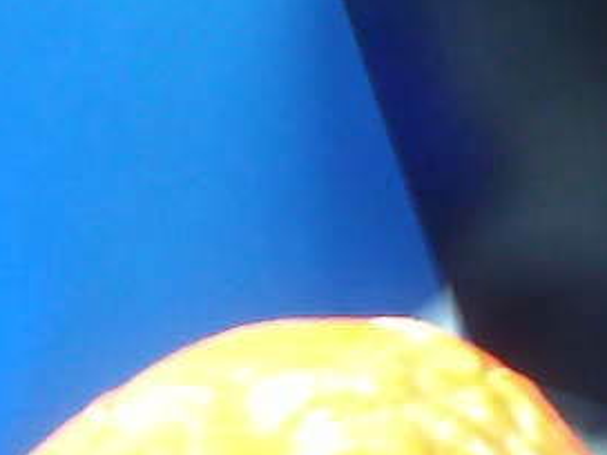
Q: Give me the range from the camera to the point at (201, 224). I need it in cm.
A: 74.7 centimeters from the camera.
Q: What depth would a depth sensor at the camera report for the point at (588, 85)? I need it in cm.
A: The point at (588, 85) sits about 38.9 centimeters away.
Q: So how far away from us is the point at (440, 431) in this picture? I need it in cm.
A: I'd estimate 8.3 centimeters.
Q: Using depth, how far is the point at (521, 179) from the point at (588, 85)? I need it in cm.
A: Close to 7.3 centimeters.
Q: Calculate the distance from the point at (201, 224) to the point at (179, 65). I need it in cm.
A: About 11.5 centimeters apart.
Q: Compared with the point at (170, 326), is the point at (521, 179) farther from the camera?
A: No
